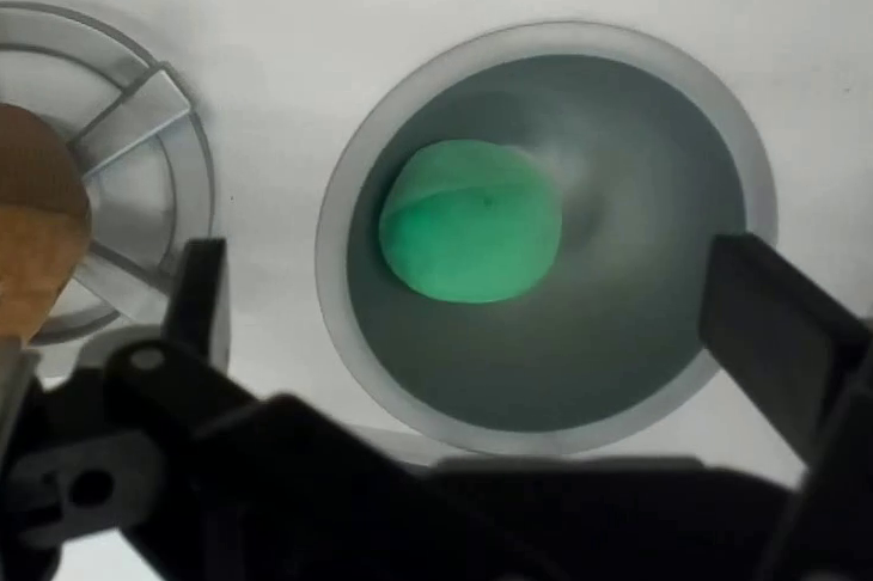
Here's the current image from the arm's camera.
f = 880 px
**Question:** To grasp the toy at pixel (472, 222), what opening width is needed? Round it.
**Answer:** 7 centimeters wide.

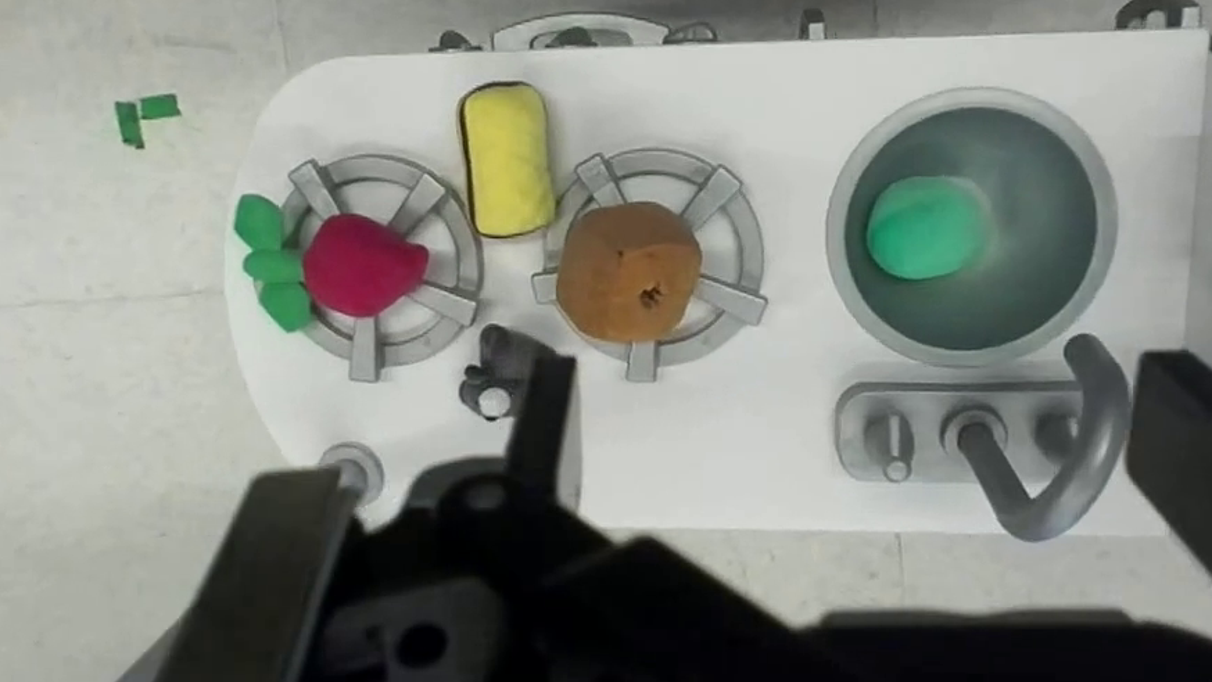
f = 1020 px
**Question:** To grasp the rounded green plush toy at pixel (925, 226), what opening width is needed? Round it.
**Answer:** 7 centimeters wide.

